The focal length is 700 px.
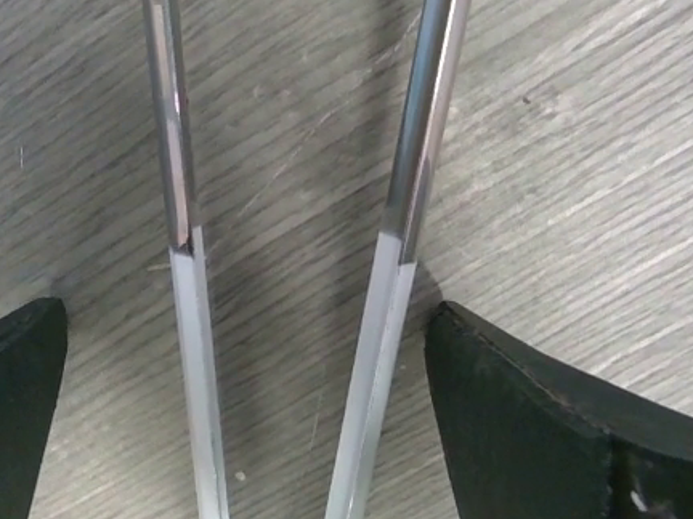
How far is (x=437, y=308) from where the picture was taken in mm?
150

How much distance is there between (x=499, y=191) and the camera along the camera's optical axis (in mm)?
147

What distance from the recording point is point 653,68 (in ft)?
0.471

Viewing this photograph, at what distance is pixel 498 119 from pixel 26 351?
10.1 centimetres

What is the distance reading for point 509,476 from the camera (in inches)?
4.23

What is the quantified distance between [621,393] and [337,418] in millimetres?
73

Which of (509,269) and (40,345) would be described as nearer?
(40,345)

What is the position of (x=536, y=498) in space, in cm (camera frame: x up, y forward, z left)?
(-3.2, 9.8, -2.5)

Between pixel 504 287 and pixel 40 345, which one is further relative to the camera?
pixel 504 287

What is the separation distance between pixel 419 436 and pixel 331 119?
75mm

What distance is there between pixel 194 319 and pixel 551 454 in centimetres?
8.1

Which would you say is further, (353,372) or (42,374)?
(353,372)

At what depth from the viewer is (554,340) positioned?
0.159 meters

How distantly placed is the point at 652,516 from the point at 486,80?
0.091 m

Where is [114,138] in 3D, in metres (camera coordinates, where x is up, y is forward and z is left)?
(0.024, 0.135, 0.047)

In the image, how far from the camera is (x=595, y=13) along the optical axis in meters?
0.139

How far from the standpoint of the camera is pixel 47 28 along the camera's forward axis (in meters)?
0.127

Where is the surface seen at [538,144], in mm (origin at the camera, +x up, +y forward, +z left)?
(23, 146, -38)

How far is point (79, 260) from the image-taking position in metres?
0.141

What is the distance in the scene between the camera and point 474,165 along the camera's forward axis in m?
0.145

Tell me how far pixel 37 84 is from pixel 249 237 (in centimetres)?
5.3
